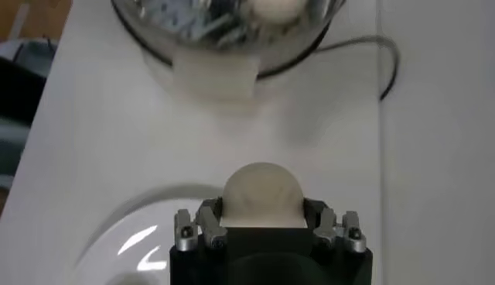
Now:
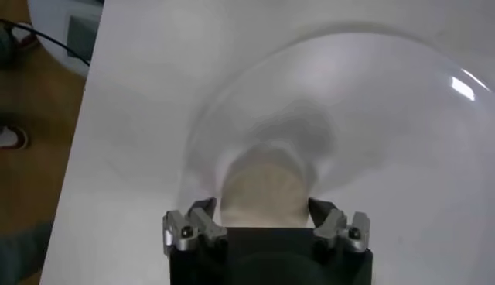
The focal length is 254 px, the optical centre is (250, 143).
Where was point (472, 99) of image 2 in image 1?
hidden
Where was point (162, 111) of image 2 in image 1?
[49, 268]
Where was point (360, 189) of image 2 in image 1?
out of view
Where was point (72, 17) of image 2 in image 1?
out of view
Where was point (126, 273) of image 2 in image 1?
out of view
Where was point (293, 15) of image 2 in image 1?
[138, 196]
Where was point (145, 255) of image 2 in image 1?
out of view
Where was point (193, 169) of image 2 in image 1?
out of view
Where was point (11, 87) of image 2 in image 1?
out of view
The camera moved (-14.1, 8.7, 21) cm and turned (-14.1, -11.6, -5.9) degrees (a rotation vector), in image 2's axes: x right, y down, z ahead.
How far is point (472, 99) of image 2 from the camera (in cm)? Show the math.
Same point in image 1: hidden, so can't triangulate
Estimated depth ≈ 22.4 cm
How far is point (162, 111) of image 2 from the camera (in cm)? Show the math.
Same point in image 1: (49, 268)
Lens distortion: small
With the camera's turn undone = (49, 268) rotated by (14.1, 11.6, 5.9) degrees = (126, 173)
Shift in y = 173 − 111 = 62 px
Pixels from centre = 173 − 143 = 30 px
Depth = (focal length × move down − pixels from centre × move ahead) / shift = (254 × 8.7 − 30 × 21) / 62 = (2209.8 − 630) / 62 = 1579.8 / 62 = 25.5 cm
